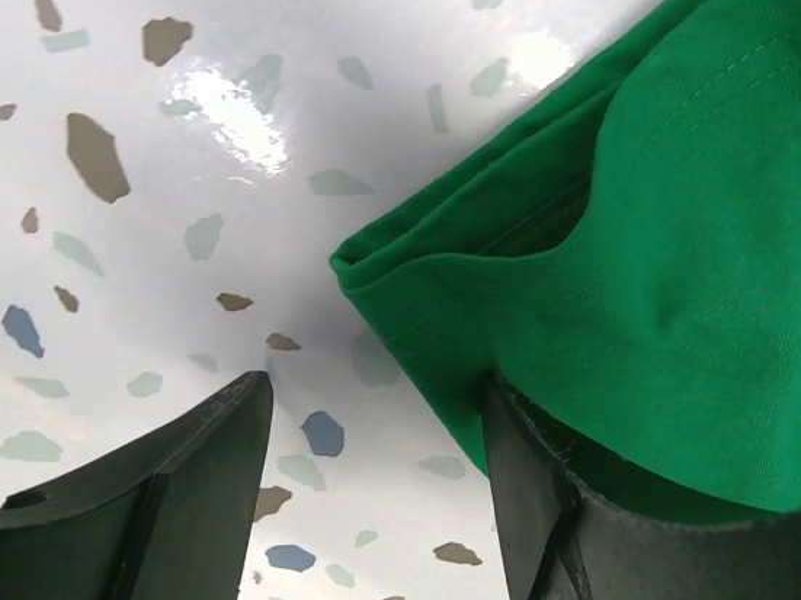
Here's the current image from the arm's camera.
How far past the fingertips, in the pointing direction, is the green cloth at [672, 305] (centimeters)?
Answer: 0.9 cm
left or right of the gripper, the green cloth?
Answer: Right
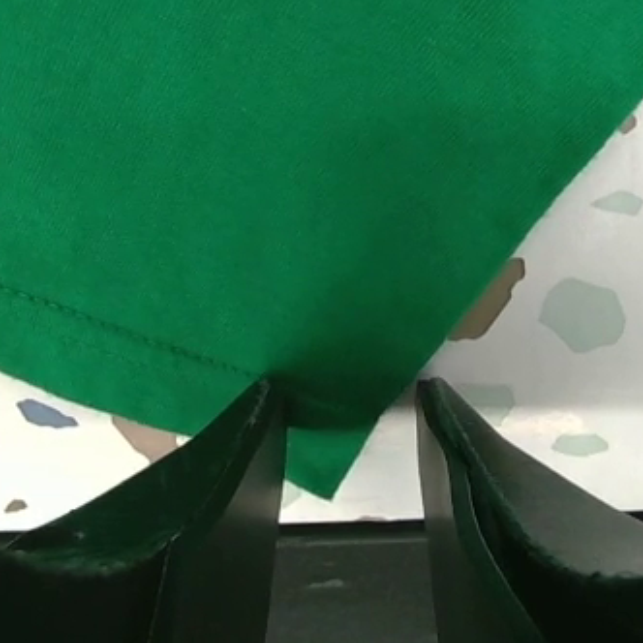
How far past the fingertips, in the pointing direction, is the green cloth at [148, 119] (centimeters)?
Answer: 1.4 cm
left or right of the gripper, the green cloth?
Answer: Left
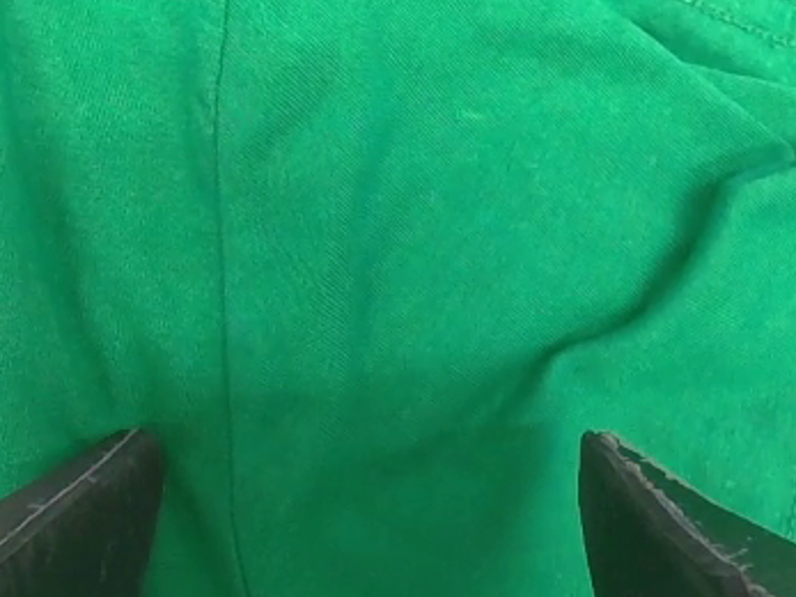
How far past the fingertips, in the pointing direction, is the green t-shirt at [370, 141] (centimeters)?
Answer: 4.2 cm
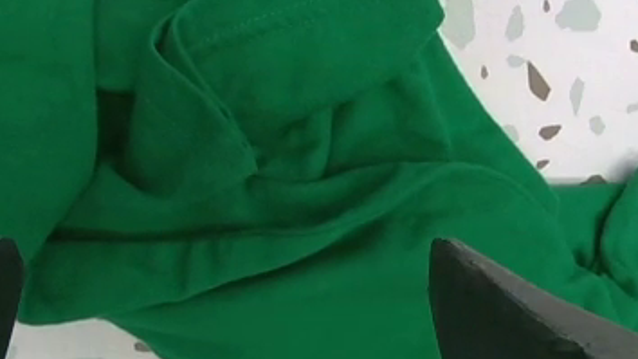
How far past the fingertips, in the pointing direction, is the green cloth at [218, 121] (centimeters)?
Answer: 5.2 cm
